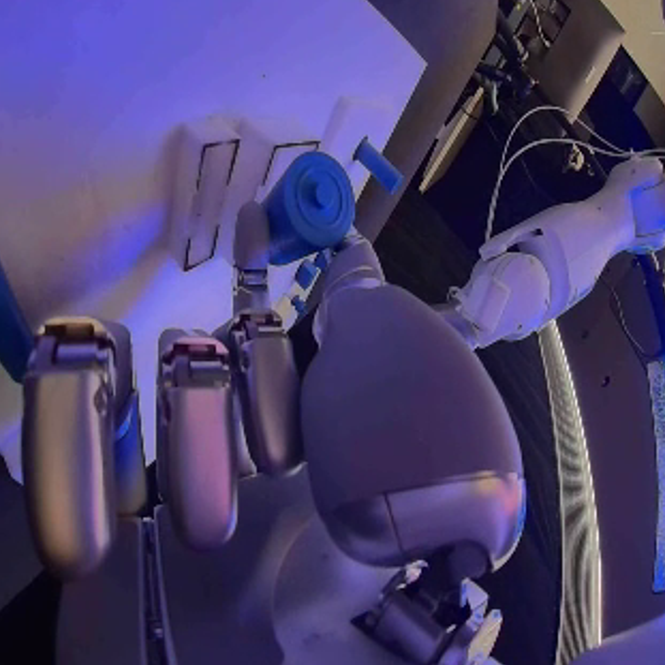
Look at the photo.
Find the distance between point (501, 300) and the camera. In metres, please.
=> roughly 0.296 m
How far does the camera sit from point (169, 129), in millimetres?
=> roughly 81 mm
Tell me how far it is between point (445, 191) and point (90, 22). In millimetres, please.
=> roughly 2973 mm
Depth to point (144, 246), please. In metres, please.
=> roughly 0.105 m
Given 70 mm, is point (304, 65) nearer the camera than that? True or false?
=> false
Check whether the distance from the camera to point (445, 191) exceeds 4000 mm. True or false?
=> false
